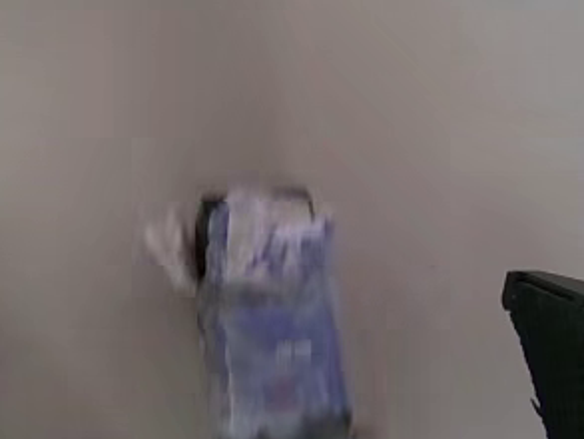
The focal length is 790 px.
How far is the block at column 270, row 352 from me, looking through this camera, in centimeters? Depth: 10.6 cm.
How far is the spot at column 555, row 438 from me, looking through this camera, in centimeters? Depth: 9.7 cm.
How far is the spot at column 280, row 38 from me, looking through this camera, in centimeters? Depth: 13.8 cm.
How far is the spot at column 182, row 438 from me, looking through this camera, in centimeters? Depth: 11.0 cm.
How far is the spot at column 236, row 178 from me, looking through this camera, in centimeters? Depth: 12.4 cm.
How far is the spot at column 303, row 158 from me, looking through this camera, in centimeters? Depth: 12.8 cm.
